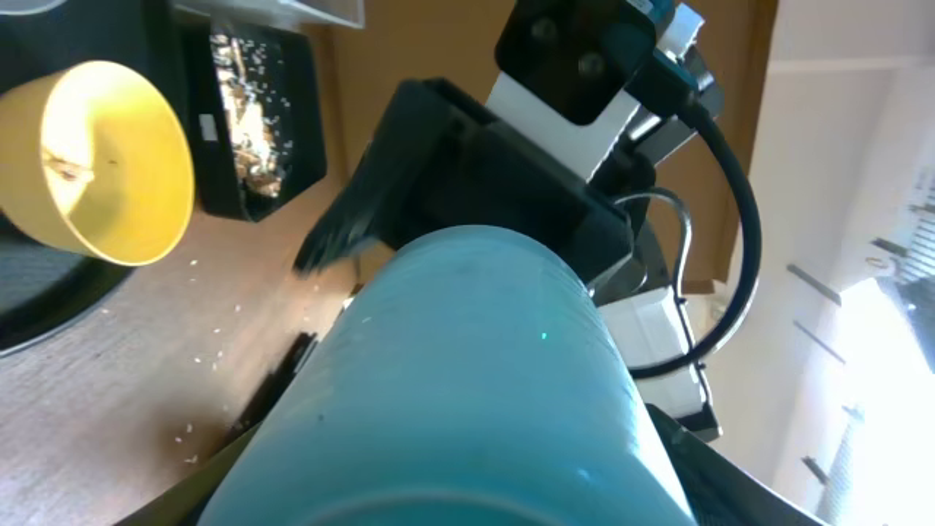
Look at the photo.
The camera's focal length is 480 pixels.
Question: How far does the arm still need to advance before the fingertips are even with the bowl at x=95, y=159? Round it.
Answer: 24 cm.

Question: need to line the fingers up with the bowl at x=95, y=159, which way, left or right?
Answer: Left.

